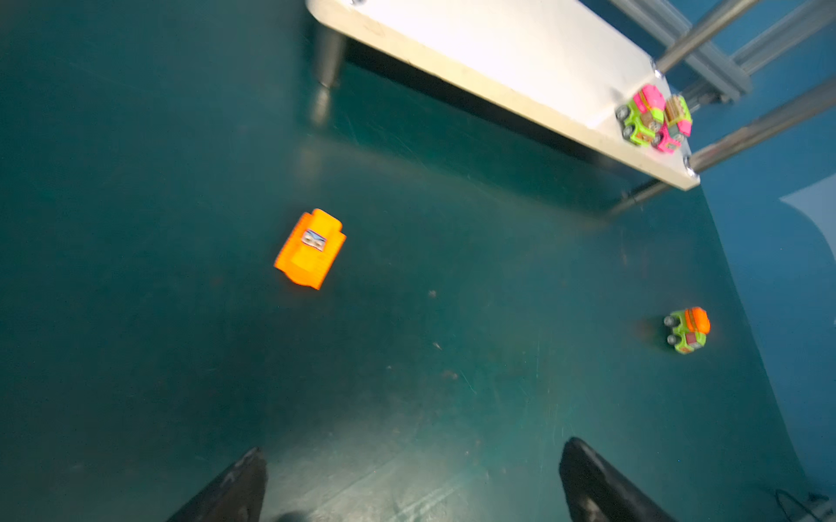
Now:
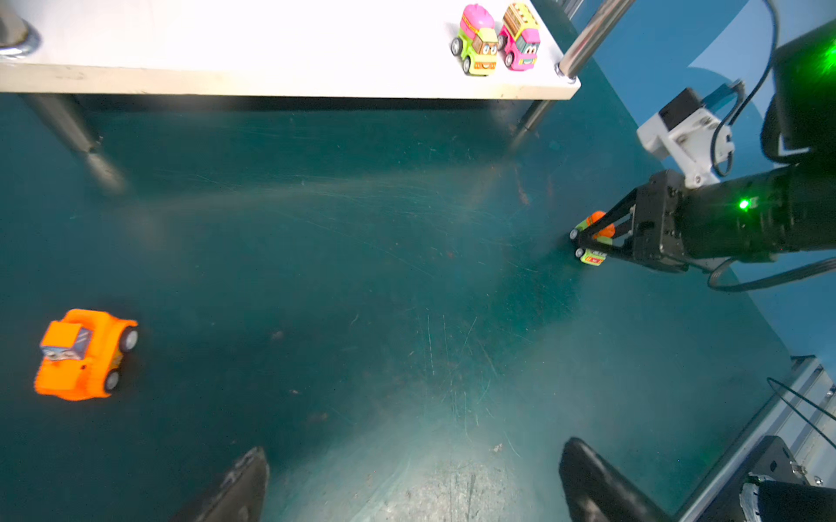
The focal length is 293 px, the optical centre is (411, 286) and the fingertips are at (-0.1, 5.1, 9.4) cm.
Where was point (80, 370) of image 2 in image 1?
[318, 259]
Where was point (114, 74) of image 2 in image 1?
[402, 41]
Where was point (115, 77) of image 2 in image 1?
[401, 43]
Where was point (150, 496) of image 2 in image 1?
[326, 384]
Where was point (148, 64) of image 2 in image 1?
[427, 42]
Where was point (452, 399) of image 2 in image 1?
[547, 405]
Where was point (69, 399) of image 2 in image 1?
[293, 280]
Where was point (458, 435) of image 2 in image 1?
[547, 438]
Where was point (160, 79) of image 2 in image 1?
[427, 57]
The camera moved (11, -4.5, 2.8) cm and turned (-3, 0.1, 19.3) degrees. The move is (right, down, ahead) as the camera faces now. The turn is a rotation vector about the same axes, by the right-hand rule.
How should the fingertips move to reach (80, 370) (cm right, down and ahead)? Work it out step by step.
Same point in image 1: (318, 259)
Lens distortion: small
Corrected for the turn = (318, 259) rotated by (3, -0.1, -19.3) degrees = (311, 276)
Parallax in x = 311 − 80 = 231 px
Pixels from centre = 311 − 411 = -100 px
Depth = (focal length × move right − pixels from centre × move ahead) / parallax = (293 × 11 − (-100) × 2.8) / 231 = (3223 − (-280)) / 231 = 3503 / 231 = 15.2 cm
Right of the camera ≈ -17.3 cm
Down from the camera ≈ 3.9 cm
From the fingertips = (right, down, depth) − fingertips = (-17.3, 3.9, 15.2) − (-0.1, 5.1, 9.4) = (-17.2, -1.2, 5.8) cm
Is that point where the fingertips would close? no
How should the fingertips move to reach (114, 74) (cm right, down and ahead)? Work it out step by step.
Same point in image 1: (402, 41)
Lens distortion: small
Corrected for the turn = (402, 41) rotated by (3, -0.1, -19.3) degrees = (314, 32)
Parallax in x = 314 − 114 = 200 px
Pixels from centre = 314 − 411 = -97 px
Depth = (focal length × move right − pixels from centre × move ahead) / parallax = (293 × 11 − (-97) × 2.8) / 200 = (3223 − (-271.6)) / 200 = 3494.6 / 200 = 17.5 cm
Right of the camera ≈ -17.7 cm
Down from the camera ≈ -12.0 cm
From the fingertips = (right, down, depth) − fingertips = (-17.7, -12.0, 17.5) − (-0.1, 5.1, 9.4) = (-17.6, -17.1, 8.1) cm
Is that point where the fingertips would close? no
